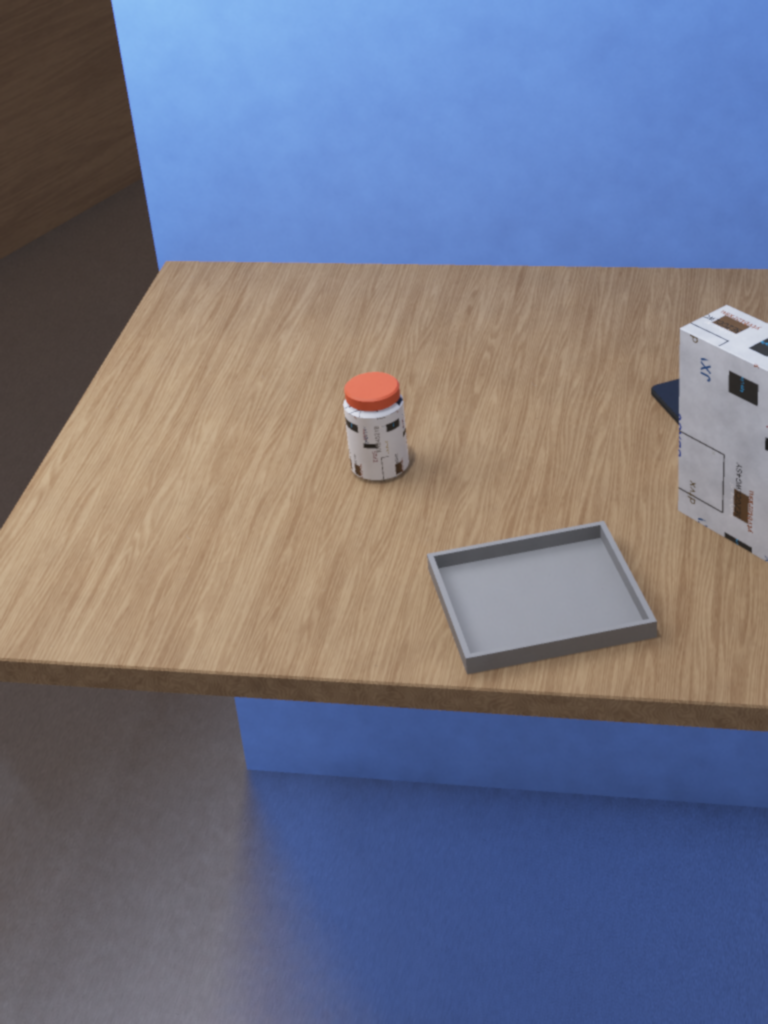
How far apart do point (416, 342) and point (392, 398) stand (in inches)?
11.58

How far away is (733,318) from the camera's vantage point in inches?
65.76

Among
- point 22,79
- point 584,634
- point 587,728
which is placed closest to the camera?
point 584,634

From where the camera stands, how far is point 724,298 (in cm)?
212.3

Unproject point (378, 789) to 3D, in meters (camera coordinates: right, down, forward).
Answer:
(-0.008, 0.428, 2.783)

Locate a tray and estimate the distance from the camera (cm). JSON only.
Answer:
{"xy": [539, 597], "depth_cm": 168.5}

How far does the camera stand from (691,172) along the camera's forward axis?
2120 millimetres

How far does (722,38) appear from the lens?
6.627 ft

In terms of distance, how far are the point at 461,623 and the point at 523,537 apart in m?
0.125

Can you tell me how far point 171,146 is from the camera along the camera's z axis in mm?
2232

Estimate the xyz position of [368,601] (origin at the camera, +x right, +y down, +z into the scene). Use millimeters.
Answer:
(-15, 85, 1707)

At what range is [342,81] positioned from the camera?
2138 millimetres

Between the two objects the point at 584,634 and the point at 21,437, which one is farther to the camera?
the point at 21,437

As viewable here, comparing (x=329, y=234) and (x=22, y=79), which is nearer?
(x=329, y=234)

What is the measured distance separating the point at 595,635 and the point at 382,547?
262 mm

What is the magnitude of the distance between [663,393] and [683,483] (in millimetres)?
215

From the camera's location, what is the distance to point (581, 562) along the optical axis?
1.723m

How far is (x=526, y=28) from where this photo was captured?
2.057m
